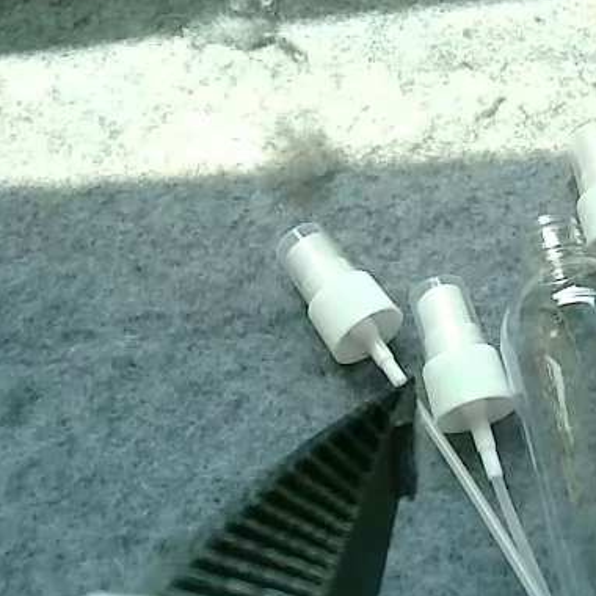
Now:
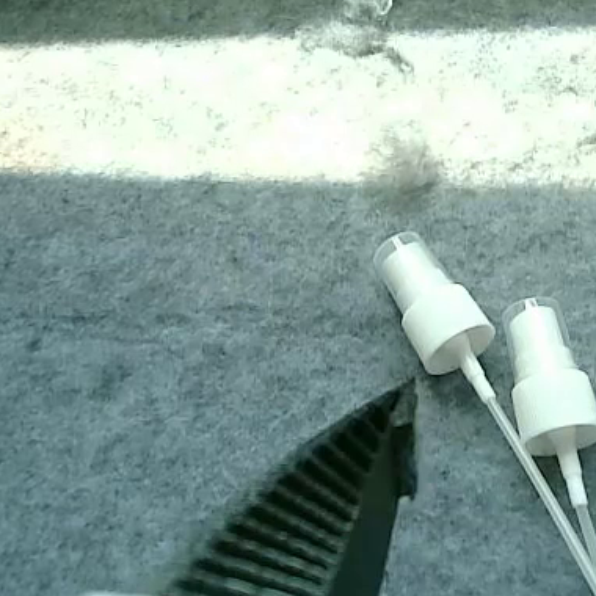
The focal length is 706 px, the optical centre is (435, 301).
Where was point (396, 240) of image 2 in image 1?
[296, 233]
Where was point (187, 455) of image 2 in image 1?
[104, 472]
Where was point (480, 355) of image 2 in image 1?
[392, 339]
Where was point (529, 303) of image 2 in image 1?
[433, 282]
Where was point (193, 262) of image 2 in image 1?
[96, 276]
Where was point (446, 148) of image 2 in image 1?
[345, 134]
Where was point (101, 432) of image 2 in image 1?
[13, 458]
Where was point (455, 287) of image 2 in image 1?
[359, 274]
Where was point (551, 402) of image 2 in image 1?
[460, 378]
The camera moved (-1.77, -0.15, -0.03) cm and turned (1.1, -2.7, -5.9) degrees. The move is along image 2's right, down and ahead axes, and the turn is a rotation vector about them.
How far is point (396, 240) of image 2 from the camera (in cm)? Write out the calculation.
Match in image 1: (296, 233)
Lens distortion: small
With the camera's turn undone = (296, 233) rotated by (-1.1, 2.7, 5.9) degrees = (337, 235)
Disparity in x = 337 - 396 = -59 px
Pixels from centre = 337 - 435 = -98 px
Depth = (focal length * move right - pixels from centre * move ahead) / disparity = (706 * (-1.77) - (-98) * (-0.03)) / (-59) = (-1249.62 - 2.94) / (-59) = -1252.56 / (-59) = 21.2 cm
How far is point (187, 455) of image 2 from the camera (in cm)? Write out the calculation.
Match in image 1: (104, 472)
Lens distortion: small
With the camera's turn undone = (104, 472) rotated by (-1.1, 2.7, 5.9) degrees = (126, 450)
Disparity in x = 126 - 187 = -61 px
Pixels from centre = 126 - 435 = -309 px
Depth = (focal length * move right - pixels from centre * move ahead) / disparity = (706 * (-1.77) - (-309) * (-0.03)) / (-61) = (-1249.62 - 9.27) / (-61) = -1258.89 / (-61) = 20.6 cm
